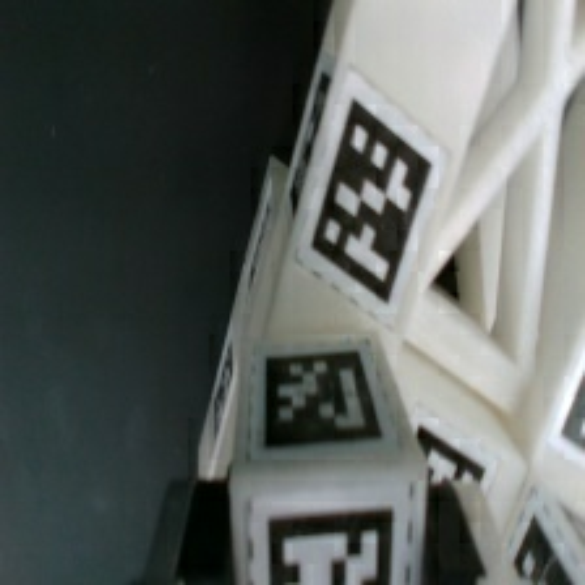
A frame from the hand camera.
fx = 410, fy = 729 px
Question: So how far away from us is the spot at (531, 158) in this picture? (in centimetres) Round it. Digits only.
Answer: 11

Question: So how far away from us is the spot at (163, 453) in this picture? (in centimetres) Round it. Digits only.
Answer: 21

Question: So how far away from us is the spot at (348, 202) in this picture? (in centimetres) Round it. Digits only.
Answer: 10

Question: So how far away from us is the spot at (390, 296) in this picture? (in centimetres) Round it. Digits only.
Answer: 10

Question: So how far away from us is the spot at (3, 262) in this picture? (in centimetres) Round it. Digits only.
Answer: 19

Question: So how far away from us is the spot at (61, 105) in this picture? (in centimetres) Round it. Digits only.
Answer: 18

